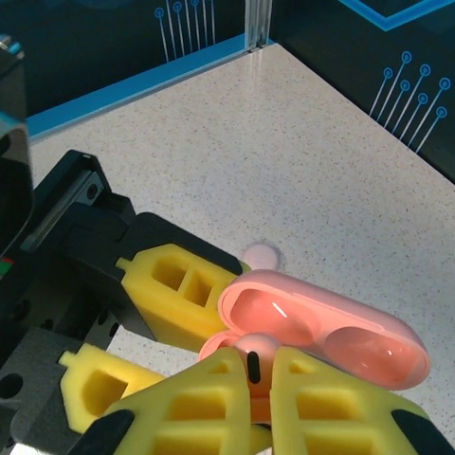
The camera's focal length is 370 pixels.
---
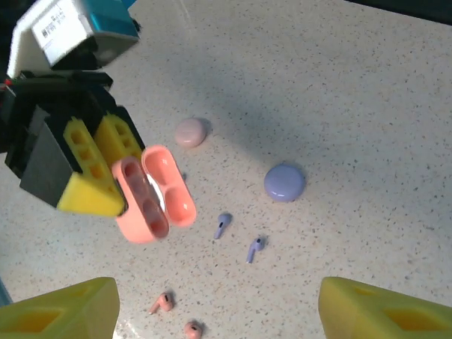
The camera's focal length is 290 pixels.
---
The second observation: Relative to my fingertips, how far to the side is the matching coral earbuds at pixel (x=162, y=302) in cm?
About 6.4 cm left, I think.

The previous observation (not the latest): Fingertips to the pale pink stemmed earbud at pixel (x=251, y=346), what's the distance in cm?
It measures 0.6 cm.

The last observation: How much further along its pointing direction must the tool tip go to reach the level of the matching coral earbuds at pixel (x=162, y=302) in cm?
Approx. 18.0 cm.

